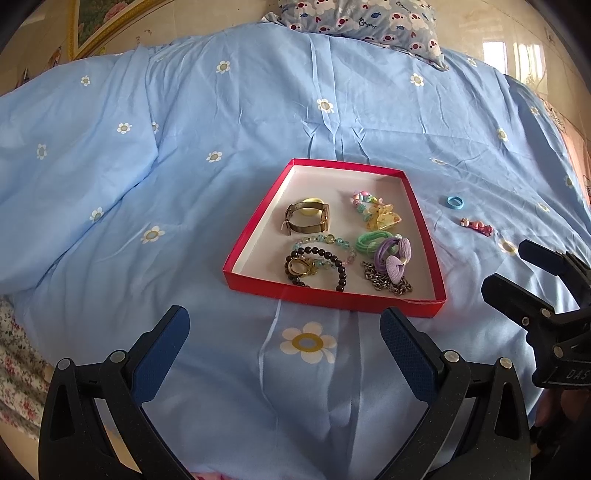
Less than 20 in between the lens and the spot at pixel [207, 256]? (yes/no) yes
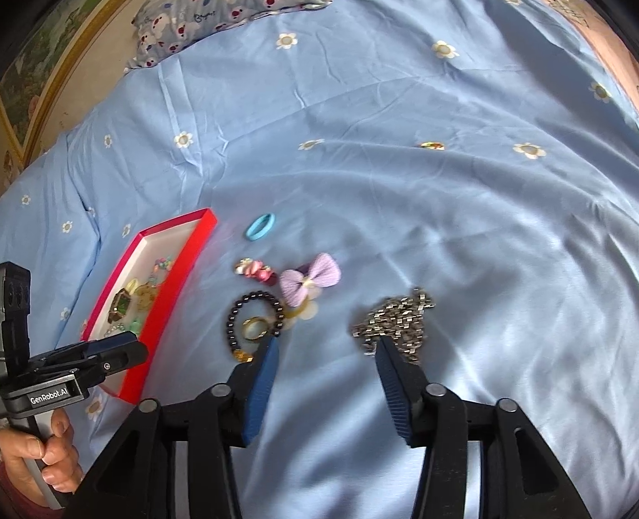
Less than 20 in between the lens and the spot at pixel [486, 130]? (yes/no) yes
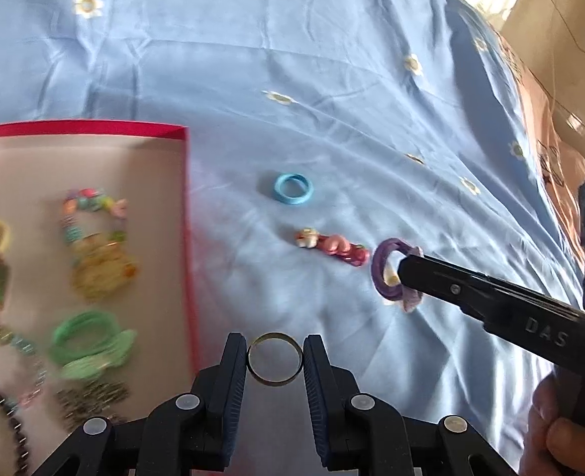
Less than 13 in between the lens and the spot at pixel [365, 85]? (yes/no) no
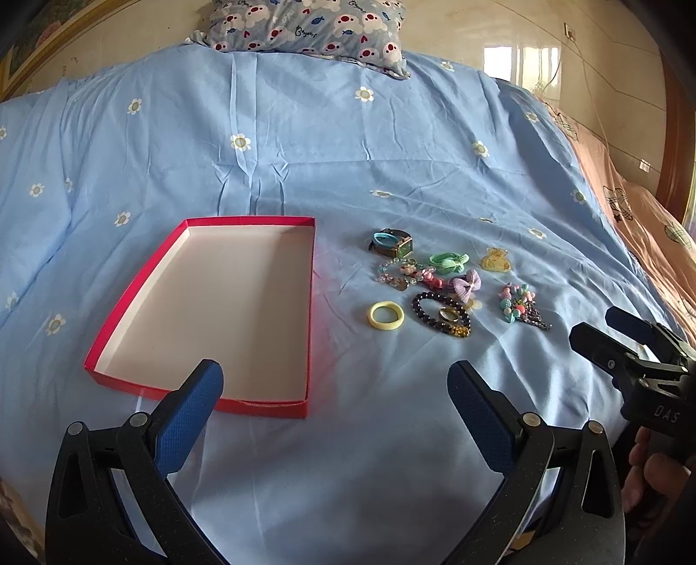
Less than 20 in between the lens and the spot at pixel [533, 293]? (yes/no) yes
